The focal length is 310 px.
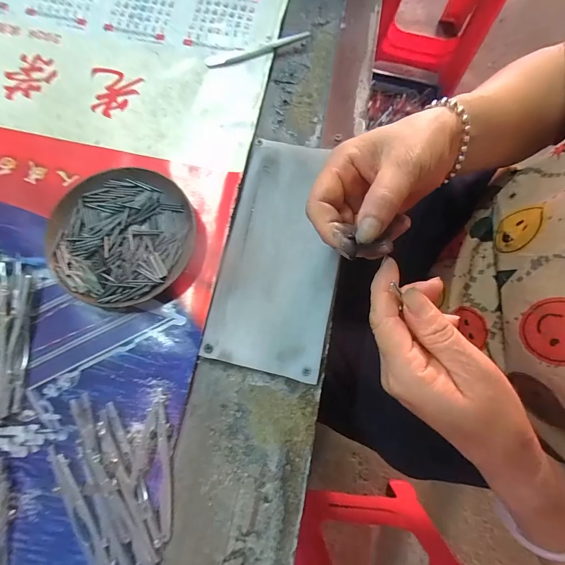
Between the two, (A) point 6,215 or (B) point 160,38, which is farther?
(B) point 160,38

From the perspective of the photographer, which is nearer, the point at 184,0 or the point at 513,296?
the point at 513,296

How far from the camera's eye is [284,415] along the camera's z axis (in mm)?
244

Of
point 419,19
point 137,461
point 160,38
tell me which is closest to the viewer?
point 137,461

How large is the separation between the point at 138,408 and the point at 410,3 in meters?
1.530

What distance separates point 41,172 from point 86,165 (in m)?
0.040

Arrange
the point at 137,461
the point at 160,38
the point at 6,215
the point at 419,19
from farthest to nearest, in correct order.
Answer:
the point at 419,19 > the point at 160,38 > the point at 6,215 > the point at 137,461

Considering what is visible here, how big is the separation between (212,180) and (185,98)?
0.092 m

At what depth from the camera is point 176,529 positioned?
8.91 inches

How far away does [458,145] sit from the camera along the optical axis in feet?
0.765

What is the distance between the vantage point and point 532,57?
0.294 metres

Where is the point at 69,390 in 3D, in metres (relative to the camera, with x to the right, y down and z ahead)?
(-0.165, 0.084, 0.244)

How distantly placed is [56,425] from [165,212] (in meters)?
0.185

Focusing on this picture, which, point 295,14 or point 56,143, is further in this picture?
point 295,14

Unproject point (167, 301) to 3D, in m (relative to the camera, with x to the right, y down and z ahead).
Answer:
(-0.095, 0.015, 0.259)

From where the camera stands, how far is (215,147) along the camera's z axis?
0.287 meters

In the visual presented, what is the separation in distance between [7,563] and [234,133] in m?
0.370

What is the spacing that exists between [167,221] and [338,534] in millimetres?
942

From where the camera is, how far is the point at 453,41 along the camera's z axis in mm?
911

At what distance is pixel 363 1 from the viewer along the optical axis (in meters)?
0.324

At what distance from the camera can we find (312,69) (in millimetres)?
310

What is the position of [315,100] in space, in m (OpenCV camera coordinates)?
(0.031, -0.176, 0.303)

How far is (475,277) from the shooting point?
0.314 m
